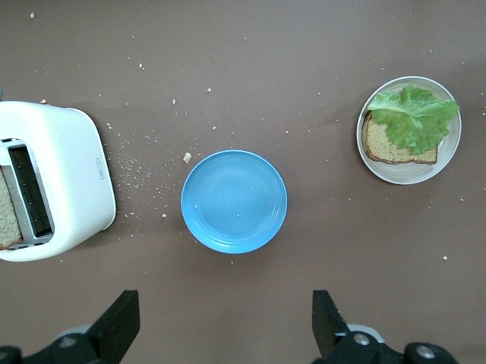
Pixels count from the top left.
<question>To put the toaster at the image centre by sliding the object itself, should it move left or right?</question>
<answer>Right.</answer>
<question>If this photo were printed on thin paper and viewed from the printed side, on which side would the toaster be: left or right?</question>
<answer>Left.</answer>
